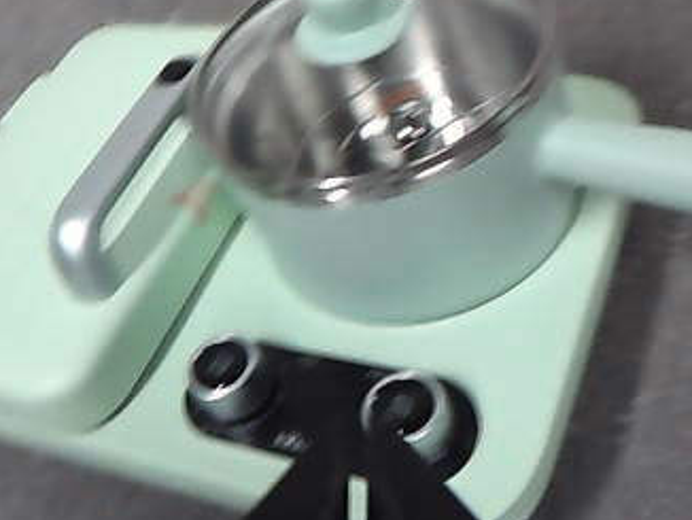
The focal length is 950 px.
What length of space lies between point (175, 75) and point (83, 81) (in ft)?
0.37

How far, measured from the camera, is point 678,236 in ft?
1.54

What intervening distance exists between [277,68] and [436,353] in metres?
0.14

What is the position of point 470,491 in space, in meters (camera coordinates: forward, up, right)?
(0.357, -0.085, 0.046)

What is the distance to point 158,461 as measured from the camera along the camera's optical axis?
41.0 centimetres

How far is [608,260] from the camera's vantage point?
0.41m

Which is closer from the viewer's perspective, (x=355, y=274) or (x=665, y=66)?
(x=355, y=274)

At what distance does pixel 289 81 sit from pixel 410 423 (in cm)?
15.2

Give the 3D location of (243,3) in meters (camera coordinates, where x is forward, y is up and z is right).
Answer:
(0.733, 0.199, -0.080)

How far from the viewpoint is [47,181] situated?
0.50 m

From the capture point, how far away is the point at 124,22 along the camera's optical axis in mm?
767

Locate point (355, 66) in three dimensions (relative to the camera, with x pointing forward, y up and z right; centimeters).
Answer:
(38.4, 7.8, 0.4)

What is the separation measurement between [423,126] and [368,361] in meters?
0.10

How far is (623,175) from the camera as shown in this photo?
358mm

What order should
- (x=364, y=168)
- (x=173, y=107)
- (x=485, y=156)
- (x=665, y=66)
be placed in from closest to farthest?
(x=485, y=156) → (x=364, y=168) → (x=173, y=107) → (x=665, y=66)

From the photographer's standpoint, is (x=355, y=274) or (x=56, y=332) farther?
(x=56, y=332)

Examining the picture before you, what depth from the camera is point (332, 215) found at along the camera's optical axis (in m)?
0.36

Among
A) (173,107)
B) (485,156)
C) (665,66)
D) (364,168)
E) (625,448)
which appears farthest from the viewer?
(665,66)

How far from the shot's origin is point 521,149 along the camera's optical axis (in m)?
0.36

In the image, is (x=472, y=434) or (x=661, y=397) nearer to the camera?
(x=472, y=434)

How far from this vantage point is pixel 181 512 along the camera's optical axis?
45.3 cm

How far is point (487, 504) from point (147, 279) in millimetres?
185

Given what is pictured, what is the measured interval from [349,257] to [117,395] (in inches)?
5.00
